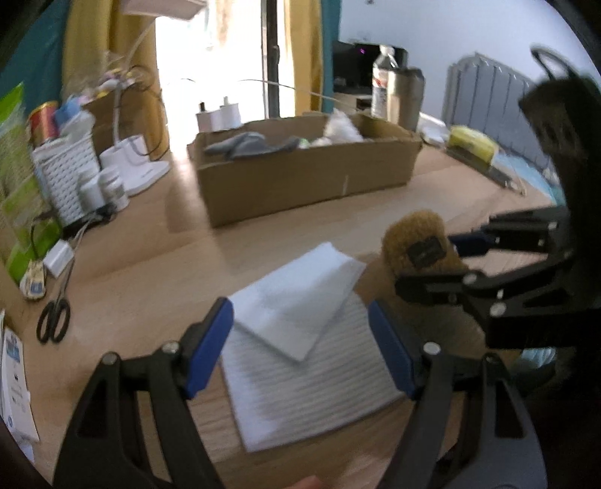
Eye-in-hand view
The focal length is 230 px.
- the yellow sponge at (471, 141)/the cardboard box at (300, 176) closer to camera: the cardboard box
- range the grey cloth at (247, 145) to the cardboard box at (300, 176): 5.9 cm
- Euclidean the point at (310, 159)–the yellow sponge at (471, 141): 44.9 cm
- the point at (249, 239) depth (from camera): 20.7 cm
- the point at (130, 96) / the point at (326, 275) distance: 43.0 cm
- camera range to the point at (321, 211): 23.8 cm
